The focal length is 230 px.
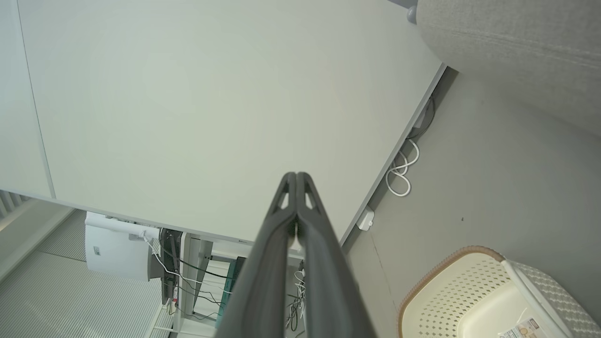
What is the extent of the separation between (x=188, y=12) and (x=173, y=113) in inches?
10.95

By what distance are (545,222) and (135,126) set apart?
3.373 ft

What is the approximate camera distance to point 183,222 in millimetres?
918

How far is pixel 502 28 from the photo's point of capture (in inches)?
7.64

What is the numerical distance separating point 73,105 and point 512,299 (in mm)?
1183

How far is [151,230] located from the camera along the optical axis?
1.04m

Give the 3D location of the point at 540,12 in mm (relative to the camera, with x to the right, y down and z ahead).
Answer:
(183, -117, 156)

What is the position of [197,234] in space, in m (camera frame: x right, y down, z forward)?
(-0.418, 0.278, 0.953)

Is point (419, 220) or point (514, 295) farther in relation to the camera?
point (419, 220)

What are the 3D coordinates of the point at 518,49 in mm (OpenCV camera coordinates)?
(190, -102, 184)

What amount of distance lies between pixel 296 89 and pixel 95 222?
43.91 inches

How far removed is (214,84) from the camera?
64.8cm

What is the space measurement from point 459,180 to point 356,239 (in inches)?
21.64

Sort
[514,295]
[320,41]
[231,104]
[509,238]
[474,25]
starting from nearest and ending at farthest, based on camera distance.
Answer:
[474,25], [514,295], [509,238], [320,41], [231,104]

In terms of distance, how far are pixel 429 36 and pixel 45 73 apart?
37.76 inches

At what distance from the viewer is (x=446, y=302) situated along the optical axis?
1.499ft

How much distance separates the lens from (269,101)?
68.1cm

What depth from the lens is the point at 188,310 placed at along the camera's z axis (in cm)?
134.9

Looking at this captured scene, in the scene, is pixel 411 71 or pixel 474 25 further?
pixel 411 71

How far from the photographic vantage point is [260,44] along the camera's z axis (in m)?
0.60

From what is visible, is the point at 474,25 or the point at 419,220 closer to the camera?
the point at 474,25

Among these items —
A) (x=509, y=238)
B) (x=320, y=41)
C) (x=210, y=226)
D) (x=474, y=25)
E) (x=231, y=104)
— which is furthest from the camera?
(x=210, y=226)

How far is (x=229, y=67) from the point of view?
628 mm
